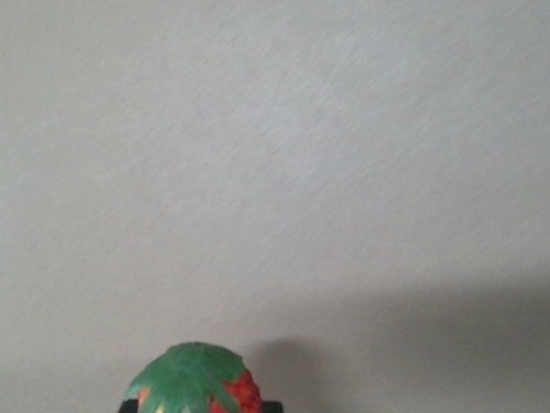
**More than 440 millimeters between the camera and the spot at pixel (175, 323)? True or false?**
false

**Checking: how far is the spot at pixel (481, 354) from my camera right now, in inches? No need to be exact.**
It's about 7 inches away.

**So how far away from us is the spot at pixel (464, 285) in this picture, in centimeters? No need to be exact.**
I'd estimate 17 centimeters.

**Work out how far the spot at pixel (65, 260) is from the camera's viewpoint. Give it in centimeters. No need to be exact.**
I'd estimate 20 centimeters.

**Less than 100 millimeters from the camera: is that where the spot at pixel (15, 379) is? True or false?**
false

